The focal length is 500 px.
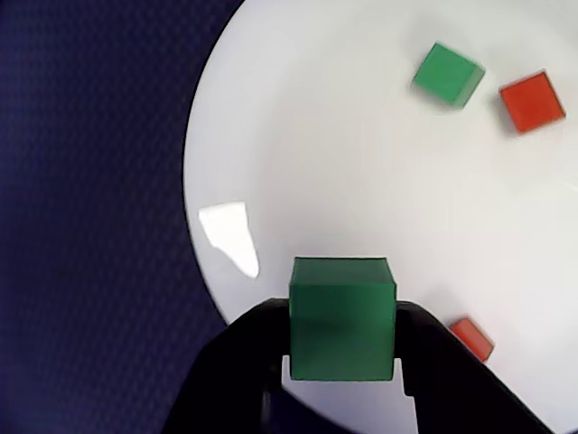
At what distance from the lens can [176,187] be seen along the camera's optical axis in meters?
0.242

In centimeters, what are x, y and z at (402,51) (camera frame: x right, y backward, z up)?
(3.6, -22.1, 7.7)

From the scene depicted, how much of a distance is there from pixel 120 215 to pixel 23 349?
6.26 inches

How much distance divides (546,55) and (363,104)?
9.3 centimetres

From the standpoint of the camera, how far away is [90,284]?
0.262 m

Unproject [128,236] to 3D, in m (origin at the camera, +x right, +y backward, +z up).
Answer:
(-0.107, -0.251, -0.012)

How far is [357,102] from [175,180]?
0.323 ft

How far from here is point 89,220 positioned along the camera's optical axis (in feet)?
0.851

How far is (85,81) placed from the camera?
25.8 cm

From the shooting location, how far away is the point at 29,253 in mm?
282

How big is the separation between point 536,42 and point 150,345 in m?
0.252

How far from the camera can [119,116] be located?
0.251m

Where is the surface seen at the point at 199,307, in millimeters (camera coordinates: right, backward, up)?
(-64, -242, -48)

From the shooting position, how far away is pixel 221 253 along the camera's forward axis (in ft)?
0.812

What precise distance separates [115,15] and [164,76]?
0.204ft

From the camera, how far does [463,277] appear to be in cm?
21.8

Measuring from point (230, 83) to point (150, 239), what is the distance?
3.58 inches

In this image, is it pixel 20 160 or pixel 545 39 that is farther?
pixel 20 160

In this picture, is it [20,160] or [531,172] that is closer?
[531,172]

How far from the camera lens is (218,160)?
0.806ft
